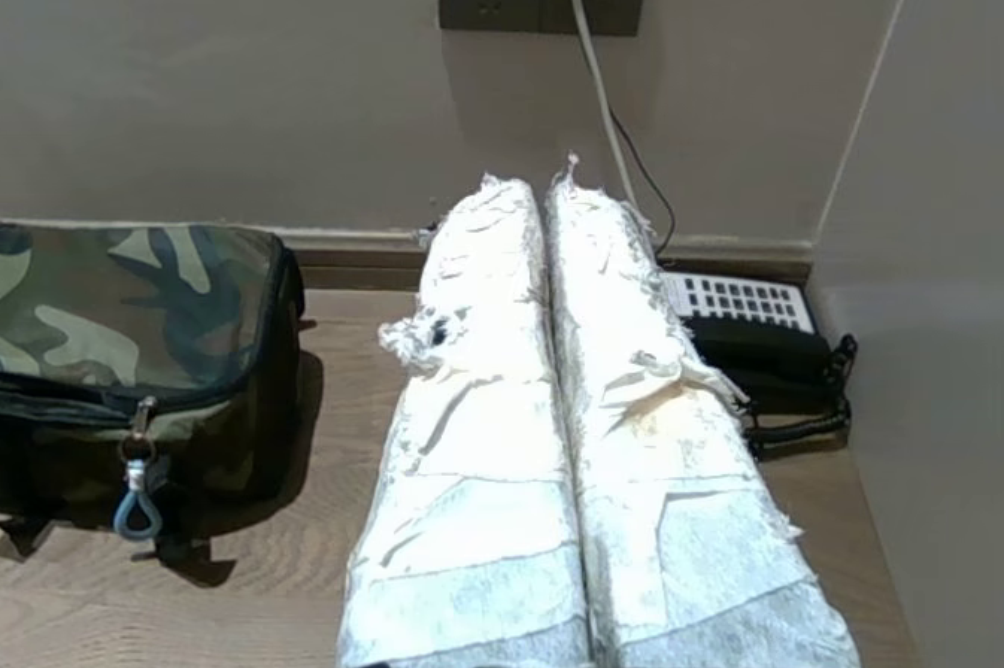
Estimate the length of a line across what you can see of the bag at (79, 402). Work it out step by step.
Actual size ≈ 26.1 cm
Endpoints: (78, 523), (82, 228)
Size in the image = √((82 − 78)² + (523 − 228)²) = 295 px
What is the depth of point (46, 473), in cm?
79.6
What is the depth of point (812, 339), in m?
0.940
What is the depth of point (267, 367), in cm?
79.5
